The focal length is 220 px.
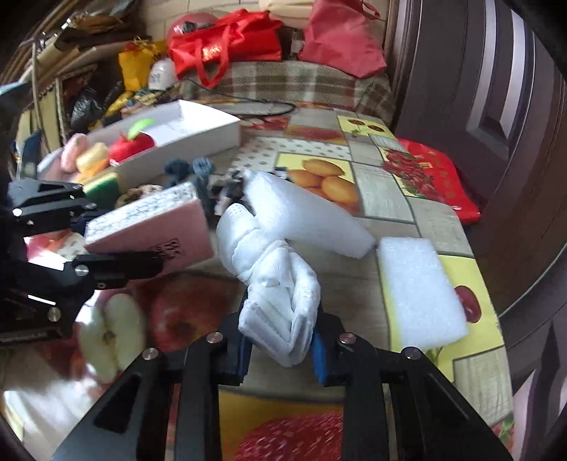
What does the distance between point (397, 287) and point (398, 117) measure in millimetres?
664

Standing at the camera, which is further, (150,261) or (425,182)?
(425,182)

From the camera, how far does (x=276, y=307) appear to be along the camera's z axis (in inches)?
3.48

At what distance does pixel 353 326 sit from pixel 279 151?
244 millimetres

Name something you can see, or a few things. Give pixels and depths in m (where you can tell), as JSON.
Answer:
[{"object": "tablecloth", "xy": [475, 358]}, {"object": "white sock roll", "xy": [275, 280], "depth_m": 0.092}]

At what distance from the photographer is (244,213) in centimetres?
11.8

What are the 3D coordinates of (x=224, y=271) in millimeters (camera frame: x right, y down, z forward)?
(-40, 22, 148)

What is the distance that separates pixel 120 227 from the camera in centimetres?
8.7

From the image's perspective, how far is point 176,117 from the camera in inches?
15.14

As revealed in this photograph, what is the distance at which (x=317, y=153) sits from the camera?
286mm

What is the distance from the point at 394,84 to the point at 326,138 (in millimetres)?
470

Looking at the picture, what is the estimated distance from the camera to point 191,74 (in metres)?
0.549

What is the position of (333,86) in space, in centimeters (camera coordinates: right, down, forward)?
(15.5, -45.5, 51.5)

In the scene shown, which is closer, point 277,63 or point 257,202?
point 257,202

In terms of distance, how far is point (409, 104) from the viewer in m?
0.496

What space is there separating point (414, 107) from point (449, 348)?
698 mm

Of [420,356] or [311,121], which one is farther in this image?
[311,121]

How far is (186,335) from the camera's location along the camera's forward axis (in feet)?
0.374
